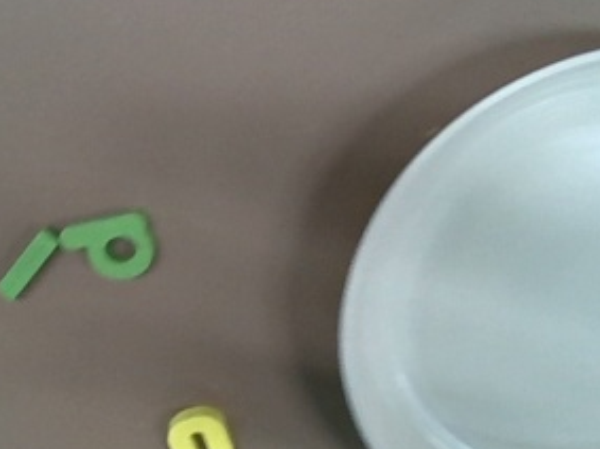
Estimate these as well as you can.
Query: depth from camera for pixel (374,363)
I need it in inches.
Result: ~12.1 in.
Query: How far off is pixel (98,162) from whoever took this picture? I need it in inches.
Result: ~11.6 in.
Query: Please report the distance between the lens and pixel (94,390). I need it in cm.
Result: ~32.3 cm.
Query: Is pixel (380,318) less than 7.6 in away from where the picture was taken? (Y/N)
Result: N.
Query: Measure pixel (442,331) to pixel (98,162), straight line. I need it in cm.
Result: ~14.3 cm.
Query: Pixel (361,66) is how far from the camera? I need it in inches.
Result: ~11.4 in.
